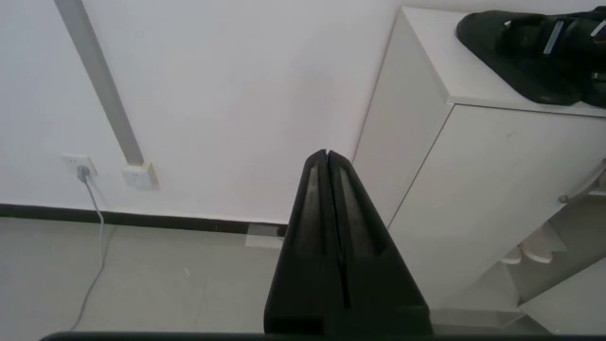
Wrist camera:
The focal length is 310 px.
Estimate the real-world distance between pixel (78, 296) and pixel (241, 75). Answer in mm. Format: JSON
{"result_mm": 752}

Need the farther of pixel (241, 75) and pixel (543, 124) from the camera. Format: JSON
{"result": "pixel (241, 75)"}

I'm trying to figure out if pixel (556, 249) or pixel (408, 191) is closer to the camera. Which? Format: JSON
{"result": "pixel (408, 191)"}

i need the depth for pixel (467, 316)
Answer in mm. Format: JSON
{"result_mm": 886}

